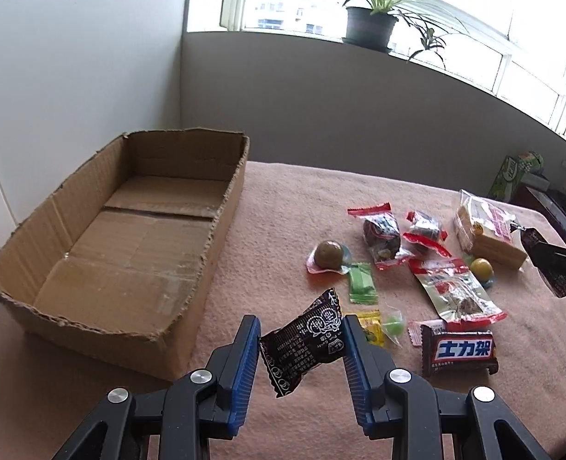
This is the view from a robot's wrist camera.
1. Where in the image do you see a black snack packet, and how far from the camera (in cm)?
(303, 349), 10.6 centimeters
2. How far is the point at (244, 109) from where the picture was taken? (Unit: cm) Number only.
71.8
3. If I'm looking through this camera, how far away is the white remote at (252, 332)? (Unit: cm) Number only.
not in the image
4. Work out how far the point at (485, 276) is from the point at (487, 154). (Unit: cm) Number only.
78.2
